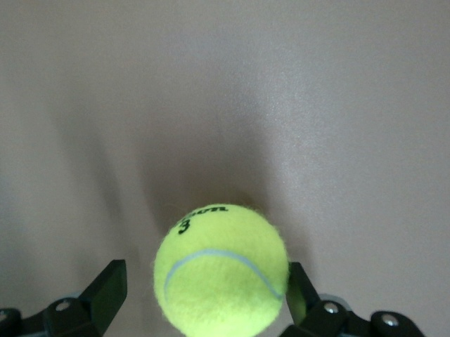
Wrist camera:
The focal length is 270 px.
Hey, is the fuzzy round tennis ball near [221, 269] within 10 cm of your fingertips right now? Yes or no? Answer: yes
